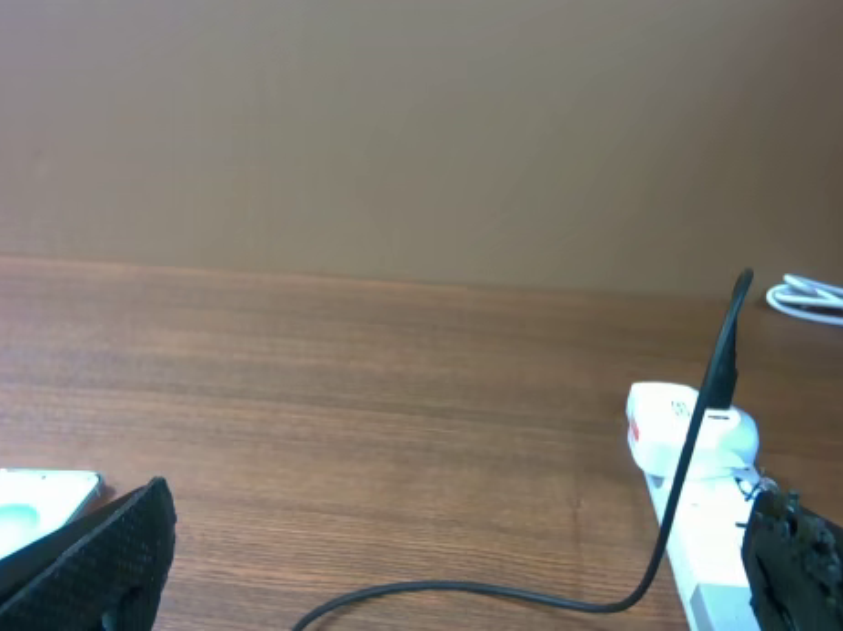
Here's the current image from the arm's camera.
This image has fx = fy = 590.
The phone lies ahead of the gripper tips, along the gripper axis, by 6.8 in.
Relative to the gripper, the phone is on the left.
